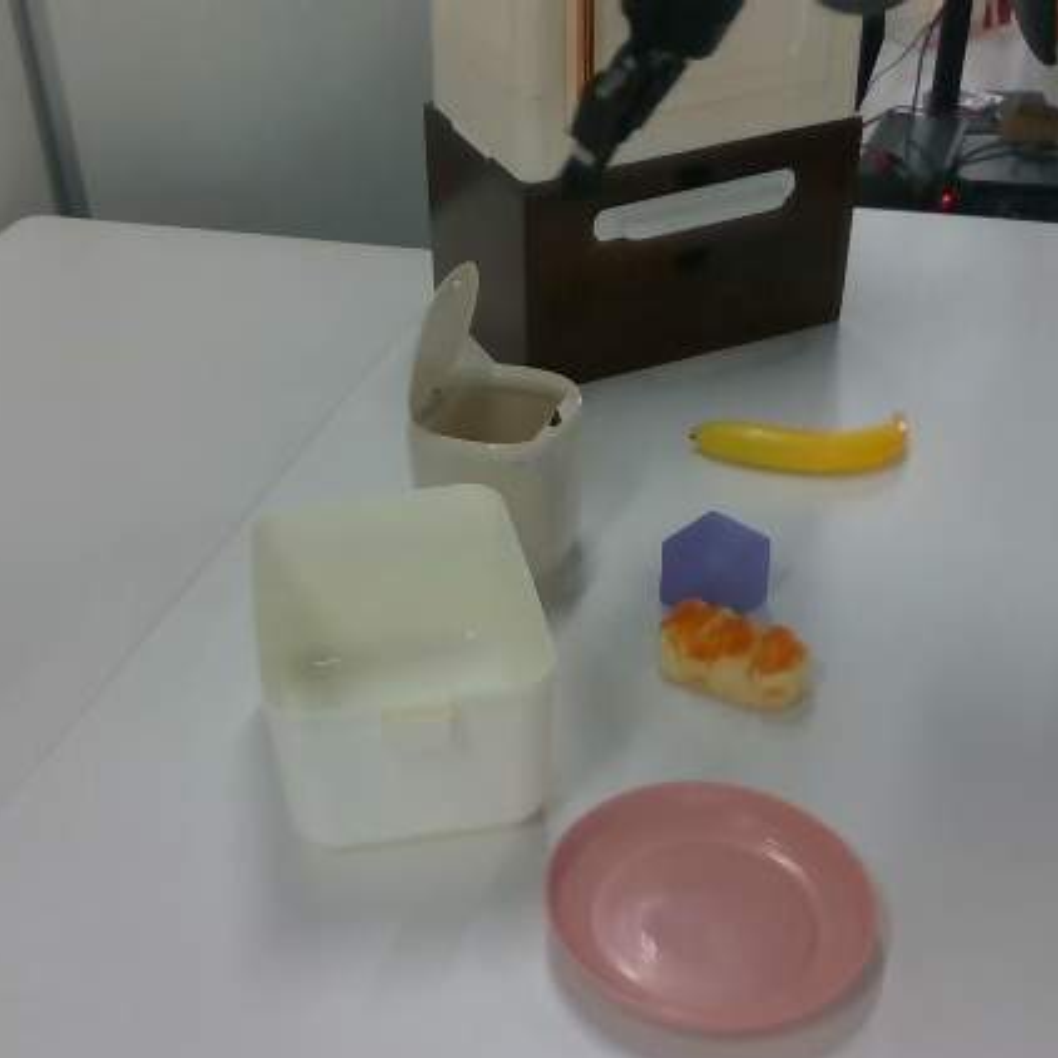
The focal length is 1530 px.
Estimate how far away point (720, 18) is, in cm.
99.8
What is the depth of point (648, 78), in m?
1.04
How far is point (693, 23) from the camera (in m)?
0.99
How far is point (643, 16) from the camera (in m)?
1.00
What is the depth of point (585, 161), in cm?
108.9
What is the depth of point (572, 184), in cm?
110.5
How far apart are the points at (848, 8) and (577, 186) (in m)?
0.27
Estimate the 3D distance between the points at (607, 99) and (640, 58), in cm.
3.5
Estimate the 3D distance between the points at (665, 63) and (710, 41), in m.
0.05
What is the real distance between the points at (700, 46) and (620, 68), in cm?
5.4
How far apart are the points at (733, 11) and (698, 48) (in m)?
0.03
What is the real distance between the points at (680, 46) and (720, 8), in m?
0.03
